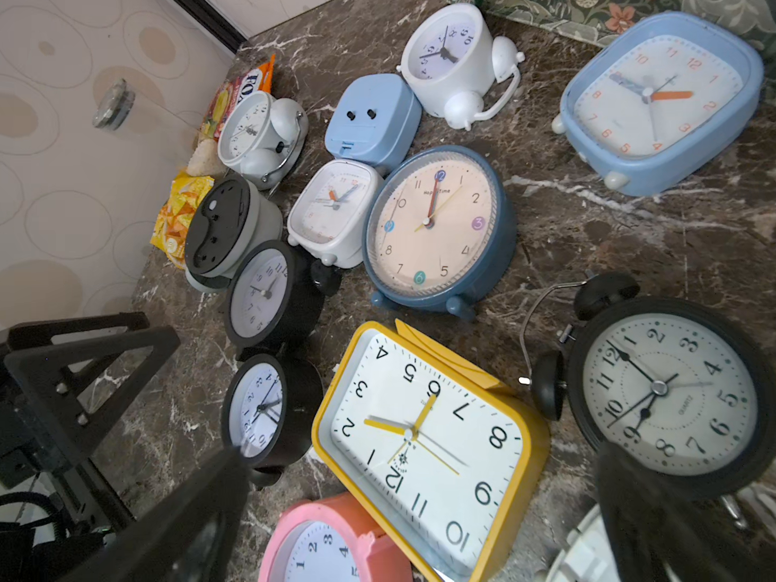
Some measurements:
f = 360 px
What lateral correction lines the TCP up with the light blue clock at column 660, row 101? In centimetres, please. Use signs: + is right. +14.3
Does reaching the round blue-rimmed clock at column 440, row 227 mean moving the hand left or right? right
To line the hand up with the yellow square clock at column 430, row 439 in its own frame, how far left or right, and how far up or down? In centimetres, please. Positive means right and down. [+0.6, +10.8]
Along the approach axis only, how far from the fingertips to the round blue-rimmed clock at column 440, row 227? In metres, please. 0.194
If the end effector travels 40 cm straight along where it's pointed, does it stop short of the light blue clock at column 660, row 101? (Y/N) N.
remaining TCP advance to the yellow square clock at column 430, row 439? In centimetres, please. 9.3
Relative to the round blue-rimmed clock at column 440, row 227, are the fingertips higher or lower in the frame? Lower.
